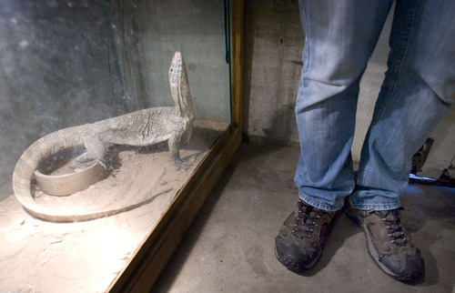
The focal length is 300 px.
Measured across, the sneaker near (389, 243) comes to 103 millimeters.
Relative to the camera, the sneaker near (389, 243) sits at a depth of 733 millimeters.
